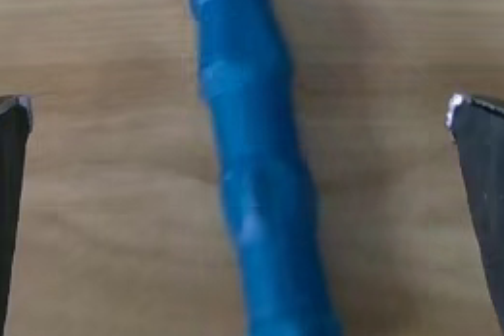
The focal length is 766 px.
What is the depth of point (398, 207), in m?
0.140
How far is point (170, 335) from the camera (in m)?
0.134
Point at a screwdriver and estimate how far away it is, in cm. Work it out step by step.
Pixel: (263, 190)
Edges: (225, 218), (318, 201)
Span in pixels = sqrt((318 - 225)^2 + (218 - 201)^2) = 95 px
Real span: about 1.7 cm
Depth = focal length * real span / span in pixels = 766 * 1.7 / 95 = 13.7 cm
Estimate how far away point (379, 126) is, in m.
0.147
